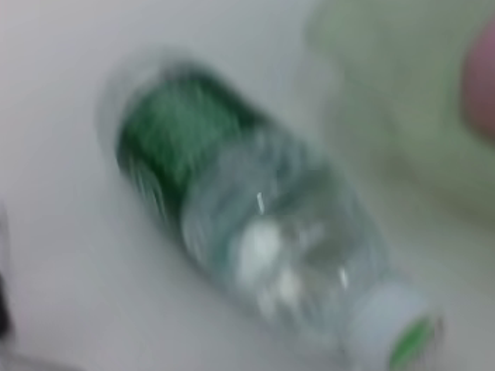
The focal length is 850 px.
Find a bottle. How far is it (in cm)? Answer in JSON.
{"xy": [265, 217], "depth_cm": 29.6}
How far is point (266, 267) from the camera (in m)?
0.29
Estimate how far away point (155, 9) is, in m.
0.52
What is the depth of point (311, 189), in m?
0.30
